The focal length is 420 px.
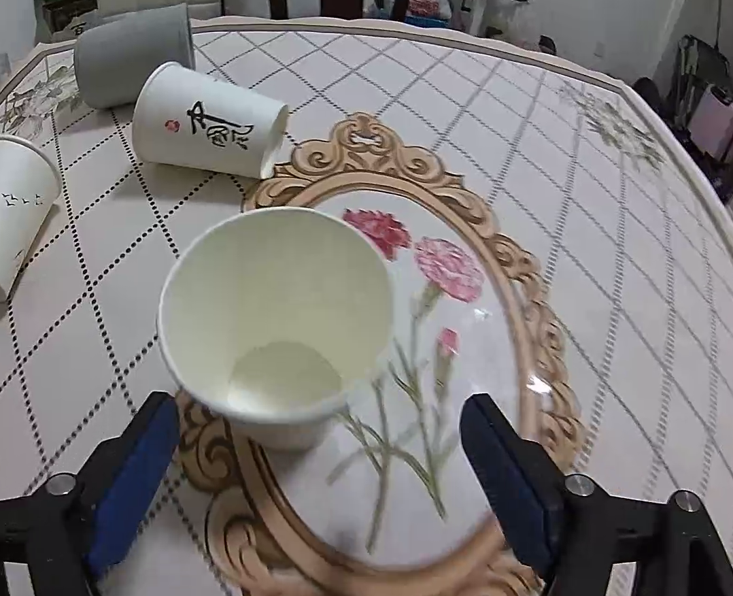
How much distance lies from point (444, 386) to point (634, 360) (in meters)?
0.141

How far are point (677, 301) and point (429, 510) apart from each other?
261 millimetres

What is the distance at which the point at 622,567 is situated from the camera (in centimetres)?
16.0

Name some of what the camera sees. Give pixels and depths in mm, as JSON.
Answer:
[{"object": "patterned tablecloth", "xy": [559, 150], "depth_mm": 348}]

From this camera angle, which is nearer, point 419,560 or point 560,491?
point 560,491

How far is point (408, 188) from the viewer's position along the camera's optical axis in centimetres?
28.1

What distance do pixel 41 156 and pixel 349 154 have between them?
0.699 feet

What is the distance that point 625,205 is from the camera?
0.324 m

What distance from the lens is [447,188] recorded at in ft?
0.943

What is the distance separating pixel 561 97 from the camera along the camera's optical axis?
0.424 meters

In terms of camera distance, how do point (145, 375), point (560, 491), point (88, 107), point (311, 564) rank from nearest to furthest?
point (560, 491) < point (311, 564) < point (145, 375) < point (88, 107)

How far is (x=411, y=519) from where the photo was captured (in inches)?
6.60

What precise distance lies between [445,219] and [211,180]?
0.520 ft

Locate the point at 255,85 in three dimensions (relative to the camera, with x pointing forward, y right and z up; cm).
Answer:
(33.3, -9.6, 19.2)

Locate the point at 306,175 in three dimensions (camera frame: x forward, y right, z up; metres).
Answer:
(0.274, -0.040, 0.083)

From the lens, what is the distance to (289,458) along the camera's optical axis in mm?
175

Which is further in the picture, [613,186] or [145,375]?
[613,186]

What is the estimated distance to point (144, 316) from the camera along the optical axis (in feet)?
0.654
